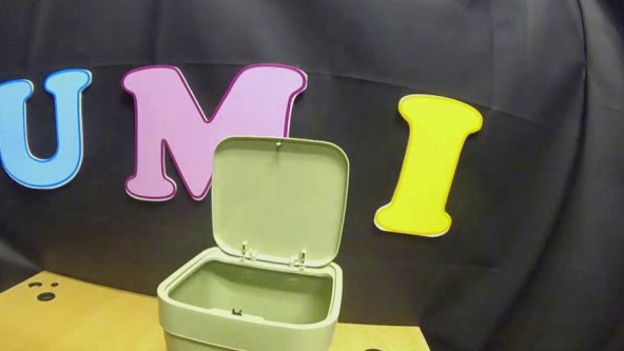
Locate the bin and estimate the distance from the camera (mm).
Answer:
[251,328], 276 mm

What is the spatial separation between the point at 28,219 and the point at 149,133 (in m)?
0.455

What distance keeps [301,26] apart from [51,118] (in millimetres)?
548

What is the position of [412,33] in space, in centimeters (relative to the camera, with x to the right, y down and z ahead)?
(18.8, -29.4, 54.3)

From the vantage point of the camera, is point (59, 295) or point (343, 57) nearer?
point (343, 57)

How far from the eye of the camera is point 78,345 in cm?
46.6

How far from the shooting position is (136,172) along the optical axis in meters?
0.598

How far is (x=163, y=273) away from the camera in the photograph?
0.690 meters

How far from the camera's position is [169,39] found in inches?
21.47

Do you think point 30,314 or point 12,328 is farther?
point 30,314

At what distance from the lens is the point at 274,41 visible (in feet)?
1.812

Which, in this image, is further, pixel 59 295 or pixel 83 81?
pixel 59 295

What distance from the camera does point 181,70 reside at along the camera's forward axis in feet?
1.829

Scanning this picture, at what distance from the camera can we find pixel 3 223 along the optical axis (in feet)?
2.030

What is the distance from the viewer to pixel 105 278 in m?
0.717

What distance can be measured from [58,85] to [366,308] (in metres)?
0.871

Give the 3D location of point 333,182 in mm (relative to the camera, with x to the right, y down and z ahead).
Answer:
(29, 11, 448)

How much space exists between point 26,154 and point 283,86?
585mm
